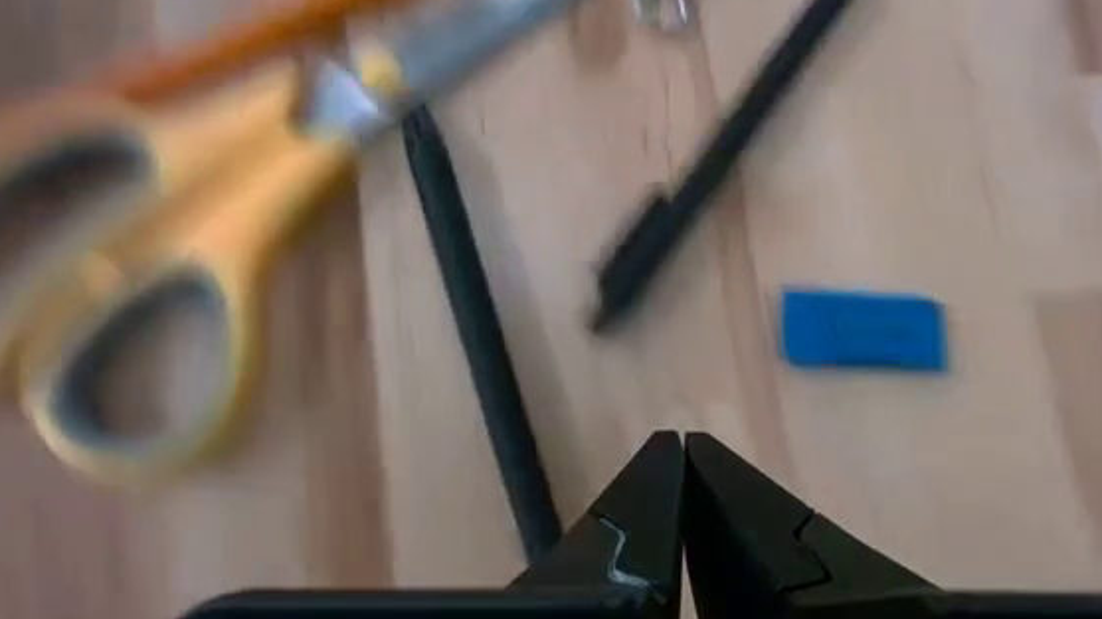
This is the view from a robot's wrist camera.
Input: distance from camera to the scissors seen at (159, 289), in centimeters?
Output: 13.8 cm.
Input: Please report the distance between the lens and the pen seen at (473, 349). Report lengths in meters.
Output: 0.149 m.
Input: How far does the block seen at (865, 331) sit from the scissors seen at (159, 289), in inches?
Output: 6.5 in.
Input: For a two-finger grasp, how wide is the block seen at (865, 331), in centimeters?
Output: 2.1 cm.
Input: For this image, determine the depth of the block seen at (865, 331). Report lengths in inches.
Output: 6.6 in.
